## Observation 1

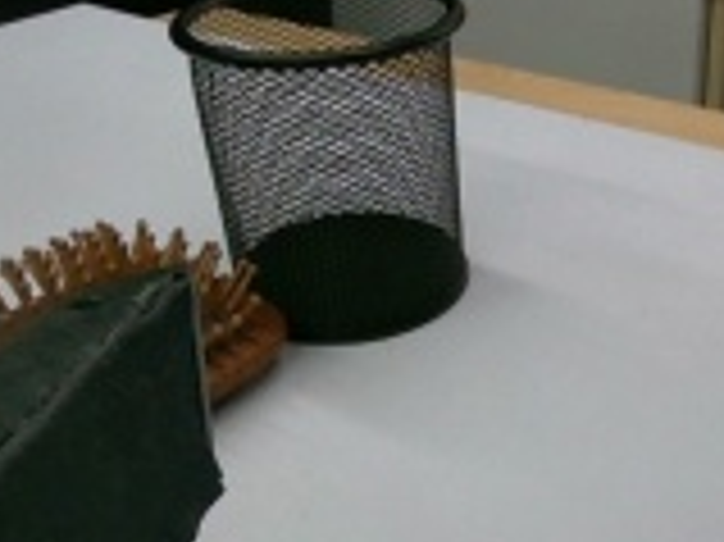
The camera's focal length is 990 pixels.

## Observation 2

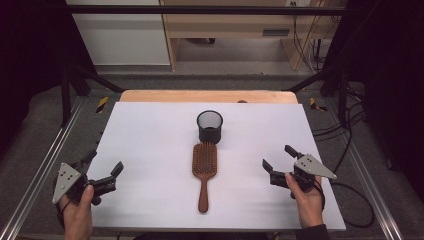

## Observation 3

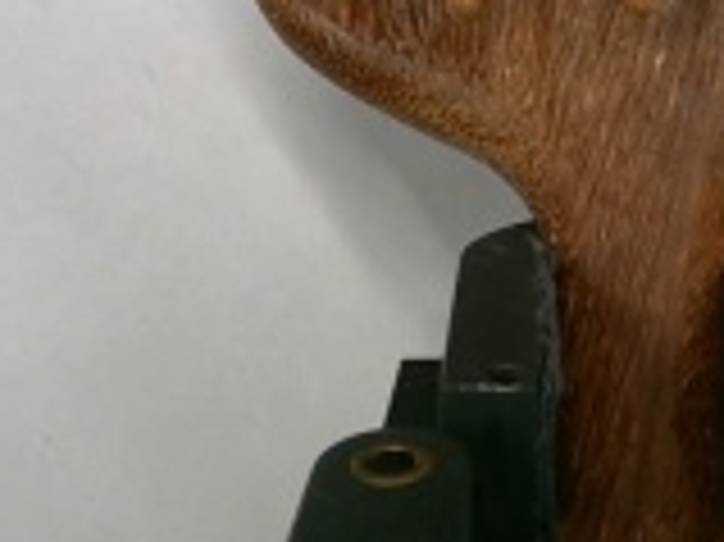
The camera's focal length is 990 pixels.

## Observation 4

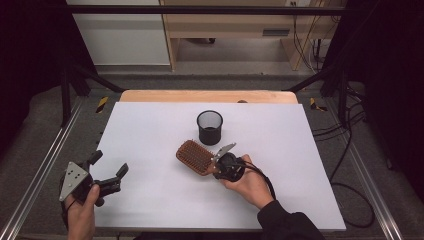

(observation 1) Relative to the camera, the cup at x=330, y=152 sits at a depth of 29.7 cm.
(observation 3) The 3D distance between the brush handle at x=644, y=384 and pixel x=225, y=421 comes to 6.5 cm.
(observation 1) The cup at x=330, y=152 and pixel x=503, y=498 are 11.2 cm apart.
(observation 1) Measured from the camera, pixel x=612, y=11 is 155.6 cm away.
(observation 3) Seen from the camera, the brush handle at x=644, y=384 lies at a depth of 7.7 cm.
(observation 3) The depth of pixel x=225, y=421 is 12.9 cm.
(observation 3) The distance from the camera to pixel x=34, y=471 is 13.2 cm.
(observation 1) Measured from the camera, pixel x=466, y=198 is 41.6 cm away.
